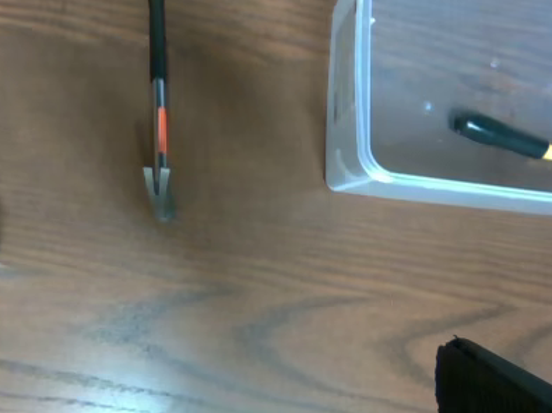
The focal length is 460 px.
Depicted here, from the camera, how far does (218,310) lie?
0.331m

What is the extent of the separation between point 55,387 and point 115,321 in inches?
2.35

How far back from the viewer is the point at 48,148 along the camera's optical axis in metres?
0.320

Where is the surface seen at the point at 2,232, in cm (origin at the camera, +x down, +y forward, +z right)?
(1.9, 30.4, -19.8)

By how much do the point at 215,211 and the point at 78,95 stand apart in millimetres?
139

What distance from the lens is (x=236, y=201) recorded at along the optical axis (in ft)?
1.140

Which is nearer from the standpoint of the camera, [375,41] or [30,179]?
[30,179]

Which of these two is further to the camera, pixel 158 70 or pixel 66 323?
pixel 158 70

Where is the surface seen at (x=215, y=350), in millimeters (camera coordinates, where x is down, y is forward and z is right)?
(105, 326, -44)

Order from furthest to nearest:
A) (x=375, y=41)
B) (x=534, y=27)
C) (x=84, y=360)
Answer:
(x=534, y=27)
(x=375, y=41)
(x=84, y=360)

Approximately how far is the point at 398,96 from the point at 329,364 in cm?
22.3

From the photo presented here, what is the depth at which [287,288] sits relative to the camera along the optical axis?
1.134 feet

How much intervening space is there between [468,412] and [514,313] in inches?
13.25

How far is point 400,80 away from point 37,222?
312 mm

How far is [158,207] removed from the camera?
0.297m

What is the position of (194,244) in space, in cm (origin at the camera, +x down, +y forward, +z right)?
(2.9, 33.5, -6.1)

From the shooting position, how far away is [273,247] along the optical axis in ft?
1.142

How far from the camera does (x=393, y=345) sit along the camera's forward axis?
1.173 ft

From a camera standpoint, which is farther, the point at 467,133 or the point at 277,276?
the point at 467,133

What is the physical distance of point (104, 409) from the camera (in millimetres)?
303

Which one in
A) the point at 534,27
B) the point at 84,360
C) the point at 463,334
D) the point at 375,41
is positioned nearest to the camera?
the point at 84,360

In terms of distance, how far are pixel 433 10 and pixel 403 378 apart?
31.0 centimetres

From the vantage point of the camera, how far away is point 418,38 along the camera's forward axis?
406mm
